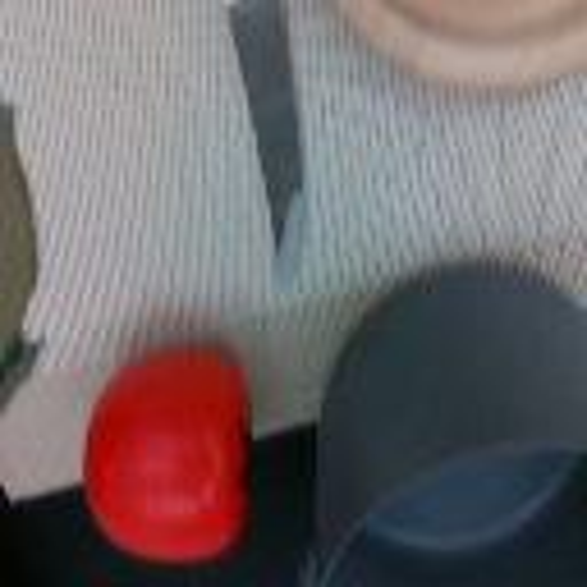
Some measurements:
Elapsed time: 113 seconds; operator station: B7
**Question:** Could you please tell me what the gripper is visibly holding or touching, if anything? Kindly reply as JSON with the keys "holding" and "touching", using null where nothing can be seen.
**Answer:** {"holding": null, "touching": null}

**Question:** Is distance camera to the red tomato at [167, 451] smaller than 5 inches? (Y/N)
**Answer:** N.

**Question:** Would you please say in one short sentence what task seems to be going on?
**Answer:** No clear action can be seen, but it may be a tabletop task with kitchen items.

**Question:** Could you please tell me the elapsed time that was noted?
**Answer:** 113 seconds

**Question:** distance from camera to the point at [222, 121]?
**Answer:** Around 6.7 inches.

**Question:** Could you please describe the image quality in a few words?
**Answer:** Blurry and low resolution

